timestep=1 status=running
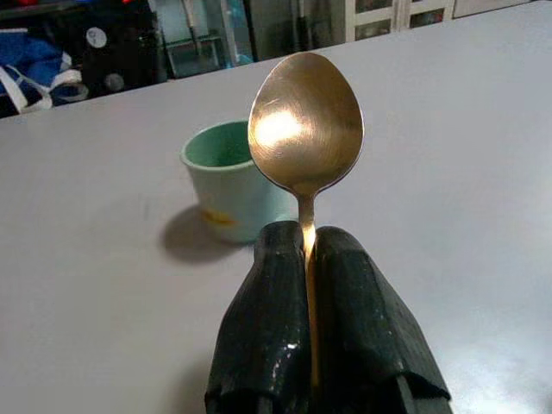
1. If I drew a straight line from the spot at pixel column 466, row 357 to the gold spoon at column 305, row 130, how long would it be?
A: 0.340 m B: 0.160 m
B
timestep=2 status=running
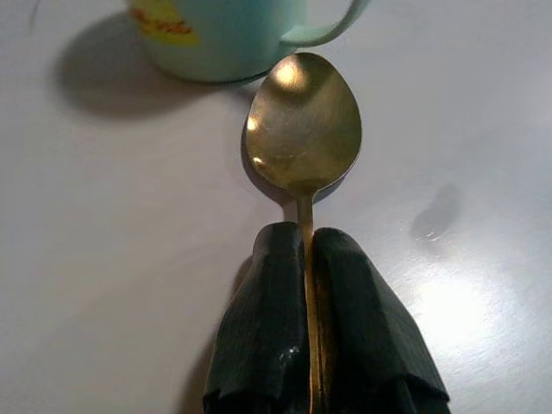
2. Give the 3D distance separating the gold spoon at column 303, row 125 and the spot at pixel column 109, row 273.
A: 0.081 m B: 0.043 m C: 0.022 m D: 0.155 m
A
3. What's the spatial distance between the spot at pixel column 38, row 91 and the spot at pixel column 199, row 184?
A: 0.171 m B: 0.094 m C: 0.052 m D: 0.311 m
B
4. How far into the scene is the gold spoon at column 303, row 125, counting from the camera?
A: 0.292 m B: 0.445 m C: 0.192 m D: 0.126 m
D
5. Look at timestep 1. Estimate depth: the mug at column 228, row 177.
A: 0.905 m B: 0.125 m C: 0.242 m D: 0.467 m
C
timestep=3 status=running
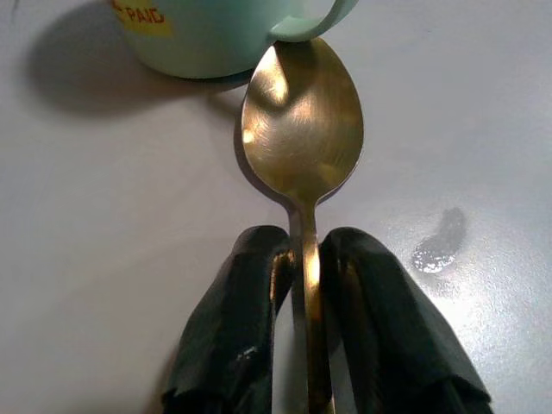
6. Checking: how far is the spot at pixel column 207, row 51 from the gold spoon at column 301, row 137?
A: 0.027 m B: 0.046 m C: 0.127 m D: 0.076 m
B
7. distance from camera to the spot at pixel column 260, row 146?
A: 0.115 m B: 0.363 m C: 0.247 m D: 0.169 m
A
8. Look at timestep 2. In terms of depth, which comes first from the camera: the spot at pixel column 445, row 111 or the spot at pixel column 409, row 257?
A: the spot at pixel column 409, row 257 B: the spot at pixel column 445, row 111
A
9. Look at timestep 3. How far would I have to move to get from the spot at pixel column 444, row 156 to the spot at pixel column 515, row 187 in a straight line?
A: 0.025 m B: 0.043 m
A
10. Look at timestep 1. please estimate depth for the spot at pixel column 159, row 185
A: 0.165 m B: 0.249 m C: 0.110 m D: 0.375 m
D
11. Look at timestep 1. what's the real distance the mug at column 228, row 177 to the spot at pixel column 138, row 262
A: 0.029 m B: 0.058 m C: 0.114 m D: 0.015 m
C
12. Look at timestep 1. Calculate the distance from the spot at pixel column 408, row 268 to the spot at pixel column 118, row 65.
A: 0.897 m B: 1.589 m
A
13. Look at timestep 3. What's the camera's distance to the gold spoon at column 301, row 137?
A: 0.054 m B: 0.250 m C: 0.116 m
C
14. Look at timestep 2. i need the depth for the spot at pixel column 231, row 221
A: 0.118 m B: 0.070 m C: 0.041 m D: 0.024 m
A
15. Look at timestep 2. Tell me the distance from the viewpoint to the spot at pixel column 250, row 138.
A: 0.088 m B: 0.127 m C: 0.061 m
B
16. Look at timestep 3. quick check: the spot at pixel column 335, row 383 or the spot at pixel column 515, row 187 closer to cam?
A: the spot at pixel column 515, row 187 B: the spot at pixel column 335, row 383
B
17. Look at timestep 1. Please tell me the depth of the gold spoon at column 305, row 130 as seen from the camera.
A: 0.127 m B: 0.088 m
A
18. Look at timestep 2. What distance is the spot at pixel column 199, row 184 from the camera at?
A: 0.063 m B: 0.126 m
B
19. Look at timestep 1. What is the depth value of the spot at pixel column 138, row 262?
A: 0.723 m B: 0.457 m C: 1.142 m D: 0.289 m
D
